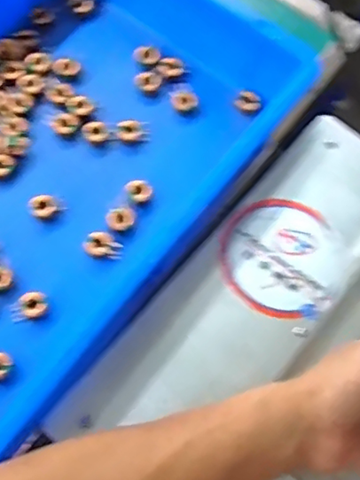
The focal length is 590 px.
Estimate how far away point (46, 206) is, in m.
0.490
